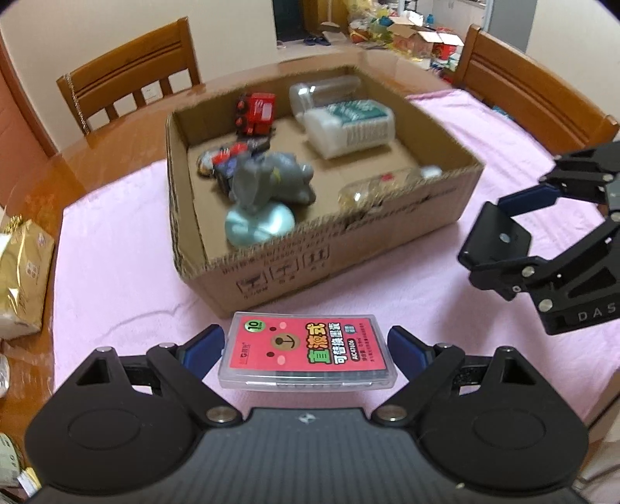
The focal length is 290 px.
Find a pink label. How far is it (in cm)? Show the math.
Pixel: (267, 342)
Opposite edges: (235, 341), (379, 347)
Apparent size = sqrt((379 - 235)**2 + (347 - 341)**2) = 144 px
Real size ~ 7.2 cm
Depth = focal length * real size / apparent size = 290 * 7.2 / 144 = 14.5 cm
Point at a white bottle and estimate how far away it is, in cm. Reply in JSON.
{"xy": [341, 128], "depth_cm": 25.7}
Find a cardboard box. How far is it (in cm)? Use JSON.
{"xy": [330, 240], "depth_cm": 19.2}
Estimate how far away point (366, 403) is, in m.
0.19
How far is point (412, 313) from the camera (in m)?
0.22
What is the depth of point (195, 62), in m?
0.60
